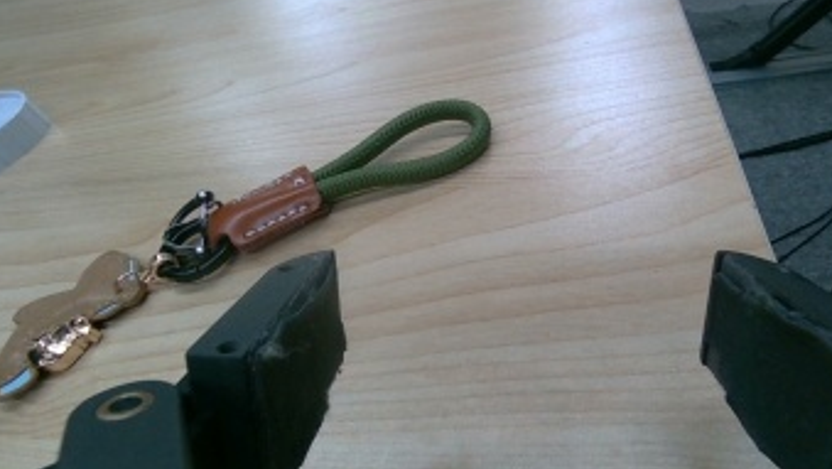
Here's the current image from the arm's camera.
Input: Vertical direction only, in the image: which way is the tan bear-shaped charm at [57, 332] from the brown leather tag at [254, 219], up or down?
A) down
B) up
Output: A) down
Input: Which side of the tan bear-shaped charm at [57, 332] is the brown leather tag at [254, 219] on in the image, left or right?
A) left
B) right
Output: B) right
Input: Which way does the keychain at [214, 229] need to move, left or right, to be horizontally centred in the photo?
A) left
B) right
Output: B) right
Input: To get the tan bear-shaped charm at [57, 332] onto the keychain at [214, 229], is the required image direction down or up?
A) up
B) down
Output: A) up
